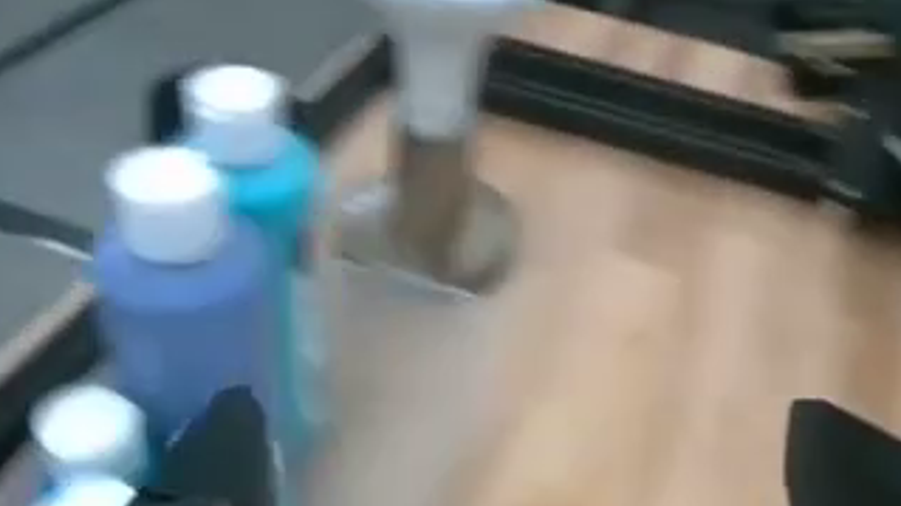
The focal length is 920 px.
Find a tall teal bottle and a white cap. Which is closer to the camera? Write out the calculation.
Tall teal bottle: pixel (238, 97), depth ≈ 28.3 cm
White cap: pixel (162, 182), depth ≈ 24.5 cm
Compare the depths: 24.5 < 28.3
Answer: white cap
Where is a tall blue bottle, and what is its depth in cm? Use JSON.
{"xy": [182, 267], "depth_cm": 25.5}
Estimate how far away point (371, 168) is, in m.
0.54
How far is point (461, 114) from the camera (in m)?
0.43
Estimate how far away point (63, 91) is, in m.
2.01
